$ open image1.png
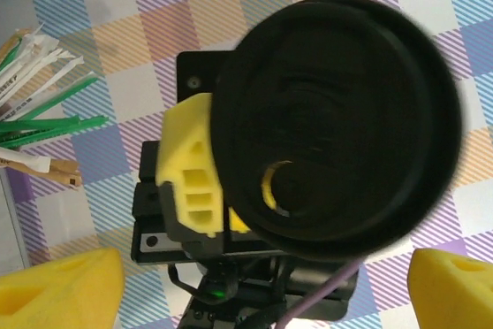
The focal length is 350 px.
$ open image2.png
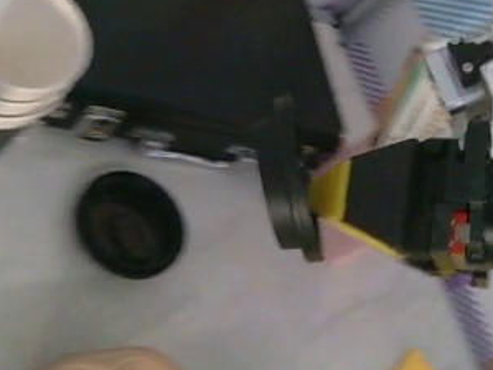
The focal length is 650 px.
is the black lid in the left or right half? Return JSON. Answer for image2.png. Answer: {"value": "left"}
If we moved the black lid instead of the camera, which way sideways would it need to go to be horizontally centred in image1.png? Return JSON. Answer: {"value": "left"}
